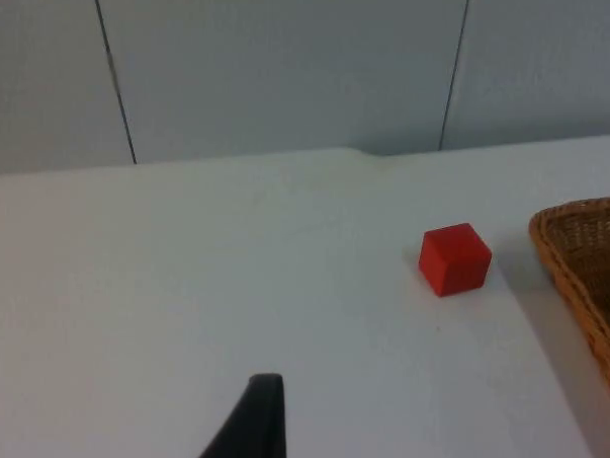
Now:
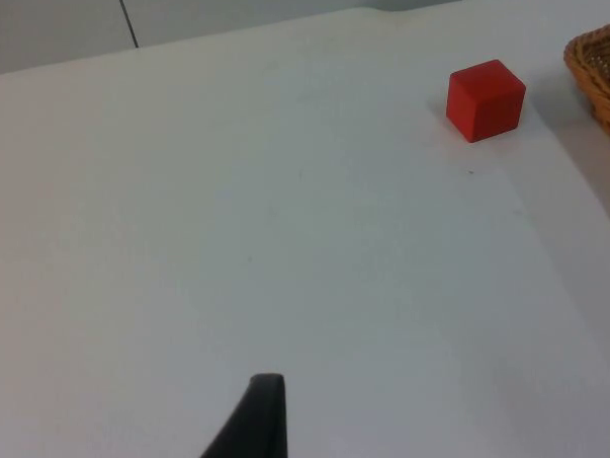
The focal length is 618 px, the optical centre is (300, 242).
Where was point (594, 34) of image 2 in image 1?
[557, 210]
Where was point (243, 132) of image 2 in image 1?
[227, 261]
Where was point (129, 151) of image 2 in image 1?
[116, 269]
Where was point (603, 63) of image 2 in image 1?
[564, 236]
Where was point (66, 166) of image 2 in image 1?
[51, 278]
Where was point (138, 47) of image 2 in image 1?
[136, 163]
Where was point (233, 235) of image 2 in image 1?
[206, 369]
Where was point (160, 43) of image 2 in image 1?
[158, 161]
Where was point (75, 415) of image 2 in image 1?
out of view
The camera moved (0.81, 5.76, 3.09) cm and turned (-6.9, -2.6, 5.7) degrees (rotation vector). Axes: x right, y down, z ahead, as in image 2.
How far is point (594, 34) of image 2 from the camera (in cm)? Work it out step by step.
Same point in image 1: (557, 210)
Lens distortion: small
With the camera's turn undone = (557, 210) rotated by (6.9, 2.6, -5.7) degrees = (587, 105)
Parallax in y = 105 - 34 = 71 px
Pixels from centre = 105 - 242 = -137 px
Depth = (focal length * move down - pixels from centre * move ahead) / parallax = (618 * 5.76 - (-137) * 3.09) / 71 = (3559.68 - (-423.33)) / 71 = 3983.01 / 71 = 56.1 cm
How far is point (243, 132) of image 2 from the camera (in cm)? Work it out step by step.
Same point in image 1: (227, 261)
Lens distortion: small
With the camera's turn undone = (227, 261) rotated by (6.9, 2.6, -5.7) degrees = (254, 192)
Parallax in y = 192 - 132 = 60 px
Pixels from centre = 192 - 242 = -50 px
Depth = (focal length * move down - pixels from centre * move ahead) / parallax = (618 * 5.76 - (-50) * 3.09) / 60 = (3559.68 - (-154.5)) / 60 = 3714.18 / 60 = 61.9 cm
